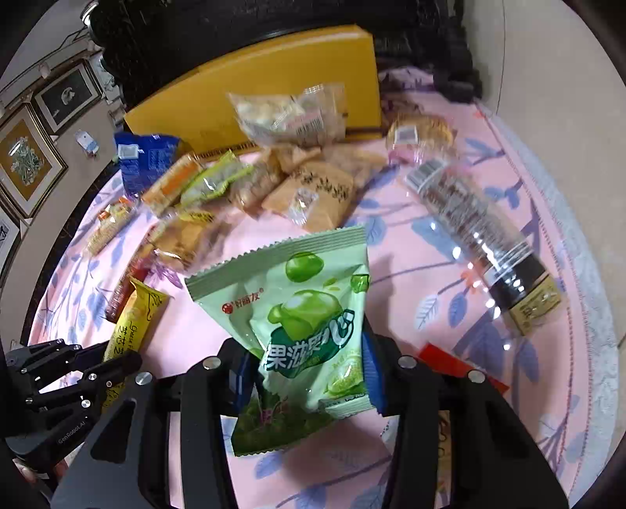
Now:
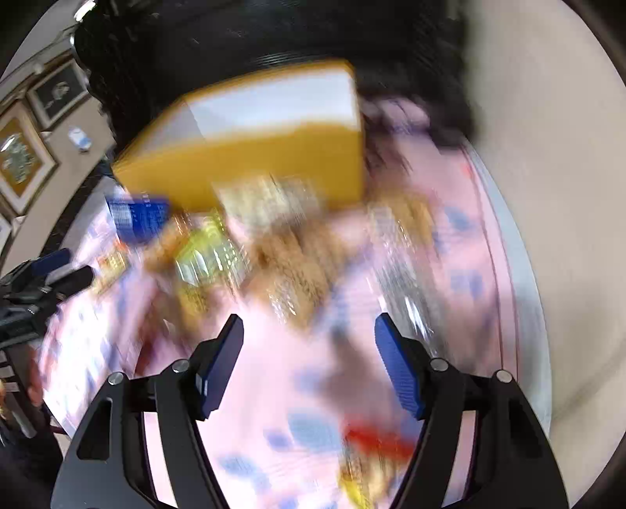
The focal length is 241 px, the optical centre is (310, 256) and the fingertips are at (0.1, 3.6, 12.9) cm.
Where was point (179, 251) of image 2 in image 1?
[187, 181]
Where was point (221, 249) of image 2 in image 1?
[234, 170]
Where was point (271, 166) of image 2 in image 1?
[288, 86]
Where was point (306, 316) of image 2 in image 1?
[333, 220]
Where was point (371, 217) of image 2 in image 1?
[395, 136]
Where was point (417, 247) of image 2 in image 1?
[446, 155]
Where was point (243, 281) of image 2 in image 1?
[258, 193]
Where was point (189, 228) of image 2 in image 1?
[200, 165]
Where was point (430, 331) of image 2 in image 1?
[478, 216]
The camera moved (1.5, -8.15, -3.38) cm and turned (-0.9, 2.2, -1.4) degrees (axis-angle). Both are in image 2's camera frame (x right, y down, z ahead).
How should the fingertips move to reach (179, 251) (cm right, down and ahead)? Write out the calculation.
Same point in image 1: (187, 181)
Lens distortion: too large to triangulate
Depth by eye ≈ 26.2 cm
Right of the camera ≈ -16.0 cm
Down from the camera ≈ -0.6 cm
Offset = (right, down, depth) − fingertips = (-16.0, -0.6, 26.2) − (0.1, 3.6, 12.9) = (-16.1, -4.2, 13.3) cm
If I closed now, would that point be between the fingertips? no
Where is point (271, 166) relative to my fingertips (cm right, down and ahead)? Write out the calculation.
Same point in image 1: (288, 86)
Lens distortion: too large to triangulate
Depth by eye ≈ 22.4 cm
Right of the camera ≈ -3.9 cm
Down from the camera ≈ -8.8 cm
Offset = (right, down, depth) − fingertips = (-3.9, -8.8, 22.4) − (0.1, 3.6, 12.9) = (-4.0, -12.4, 9.5) cm
If I closed now, would that point be between the fingertips? no
